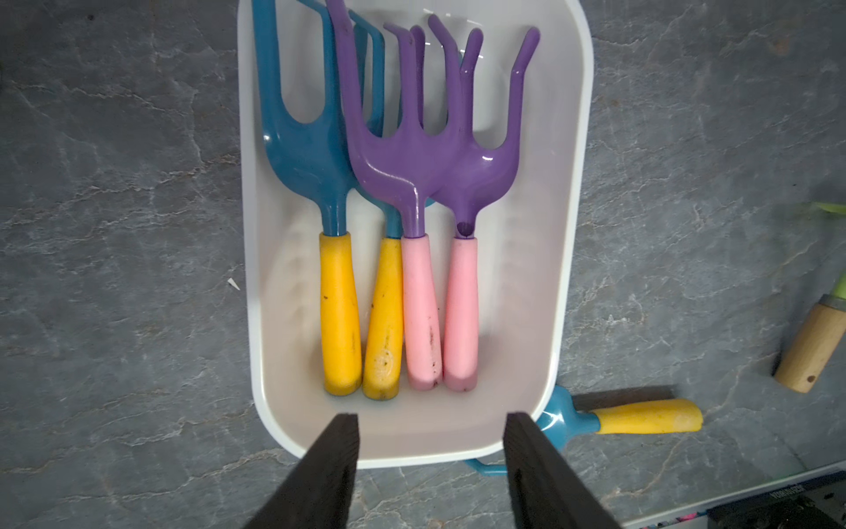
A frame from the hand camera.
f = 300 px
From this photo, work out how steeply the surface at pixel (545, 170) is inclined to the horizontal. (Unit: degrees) 82°
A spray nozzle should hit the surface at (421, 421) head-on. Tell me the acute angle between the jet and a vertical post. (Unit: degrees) 81°
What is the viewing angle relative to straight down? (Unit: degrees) 14°
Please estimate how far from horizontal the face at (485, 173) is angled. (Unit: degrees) 12°
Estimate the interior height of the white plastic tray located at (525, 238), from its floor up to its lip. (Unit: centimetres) 6.4 centimeters
